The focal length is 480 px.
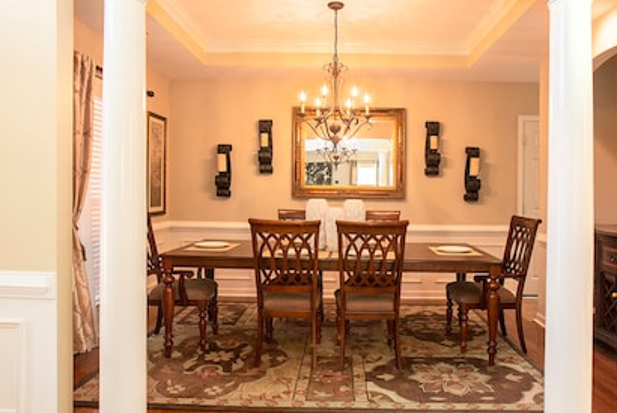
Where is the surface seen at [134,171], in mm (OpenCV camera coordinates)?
(-773, -160, 2202)

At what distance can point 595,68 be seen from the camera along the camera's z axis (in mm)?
3828

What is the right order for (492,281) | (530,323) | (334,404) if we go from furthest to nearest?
(530,323), (492,281), (334,404)

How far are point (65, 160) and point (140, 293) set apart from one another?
28.0 inches

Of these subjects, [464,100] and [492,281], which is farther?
[464,100]

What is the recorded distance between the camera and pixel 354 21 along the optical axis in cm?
418

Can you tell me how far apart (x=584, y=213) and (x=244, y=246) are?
2604 mm

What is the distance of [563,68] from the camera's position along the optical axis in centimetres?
200

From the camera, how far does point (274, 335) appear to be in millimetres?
3995

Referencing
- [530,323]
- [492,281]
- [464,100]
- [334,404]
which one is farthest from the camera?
[464,100]

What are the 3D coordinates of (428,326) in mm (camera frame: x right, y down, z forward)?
(1072, 1063, 4172)

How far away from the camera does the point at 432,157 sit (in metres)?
5.08

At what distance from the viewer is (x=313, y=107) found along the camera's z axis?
509 cm

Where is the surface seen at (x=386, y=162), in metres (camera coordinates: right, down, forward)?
(0.87, -0.49, 5.20)

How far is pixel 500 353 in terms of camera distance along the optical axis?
3.45 metres

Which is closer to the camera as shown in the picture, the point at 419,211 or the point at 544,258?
the point at 544,258

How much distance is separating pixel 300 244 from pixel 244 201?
2.34 metres

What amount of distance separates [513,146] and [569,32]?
11.0ft

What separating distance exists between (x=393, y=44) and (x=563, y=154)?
3.07 m

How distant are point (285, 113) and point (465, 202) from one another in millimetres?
2235

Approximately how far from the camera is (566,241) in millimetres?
2007

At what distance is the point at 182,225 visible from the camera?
5.42m

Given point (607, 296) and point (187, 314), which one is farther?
point (187, 314)
